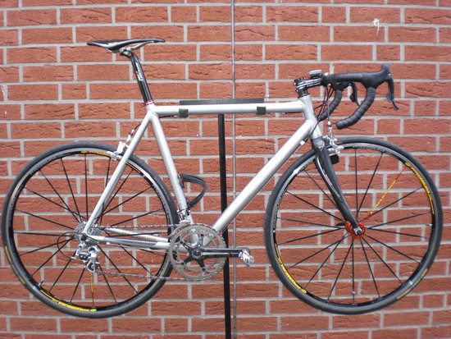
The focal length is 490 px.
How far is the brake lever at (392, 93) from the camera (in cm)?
157.7
